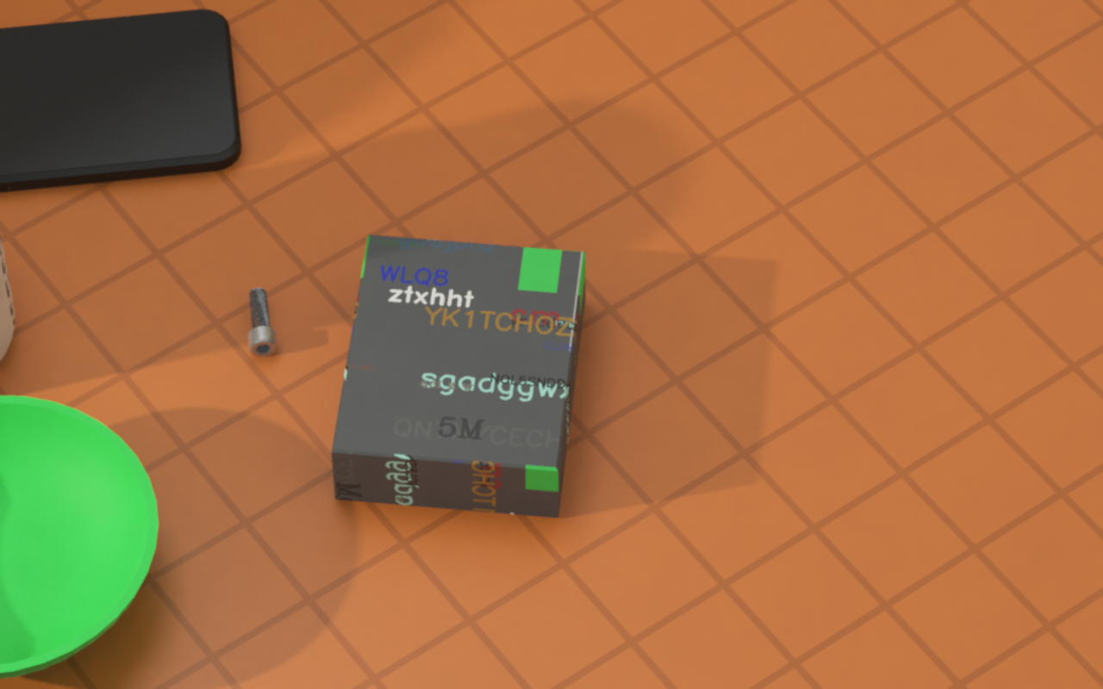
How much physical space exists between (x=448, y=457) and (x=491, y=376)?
34 millimetres

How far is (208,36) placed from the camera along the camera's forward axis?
135.3cm

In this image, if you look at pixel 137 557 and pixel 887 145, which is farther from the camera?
pixel 887 145

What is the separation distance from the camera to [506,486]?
4.033 ft

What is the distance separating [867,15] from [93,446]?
1.065 ft

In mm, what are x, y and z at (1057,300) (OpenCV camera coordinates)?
(168, -15, 1293)

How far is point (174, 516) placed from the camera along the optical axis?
4.076 feet

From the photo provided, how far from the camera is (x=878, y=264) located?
4.273ft

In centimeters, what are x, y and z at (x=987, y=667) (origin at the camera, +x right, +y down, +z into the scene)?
(13.5, 10.0, 120.7)

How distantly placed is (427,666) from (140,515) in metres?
0.101

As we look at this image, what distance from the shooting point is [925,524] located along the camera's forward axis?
123.9 cm

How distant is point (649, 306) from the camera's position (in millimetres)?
1292

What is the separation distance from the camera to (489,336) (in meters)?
1.250

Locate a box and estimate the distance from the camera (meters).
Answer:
(460,376), 1.241 meters

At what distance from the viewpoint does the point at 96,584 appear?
1220mm

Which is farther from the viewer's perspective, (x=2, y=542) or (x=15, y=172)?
(x=15, y=172)

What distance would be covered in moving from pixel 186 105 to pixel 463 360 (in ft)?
0.517
